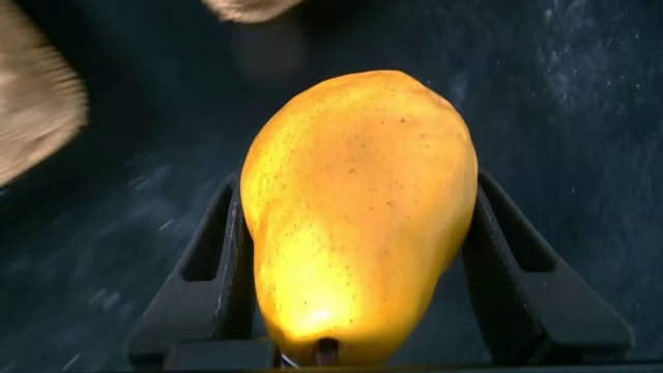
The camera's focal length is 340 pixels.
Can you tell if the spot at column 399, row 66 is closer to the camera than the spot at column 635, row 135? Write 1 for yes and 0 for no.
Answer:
1
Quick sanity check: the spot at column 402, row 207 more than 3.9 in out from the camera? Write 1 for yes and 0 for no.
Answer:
0
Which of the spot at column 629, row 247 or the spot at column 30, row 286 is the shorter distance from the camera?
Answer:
the spot at column 30, row 286
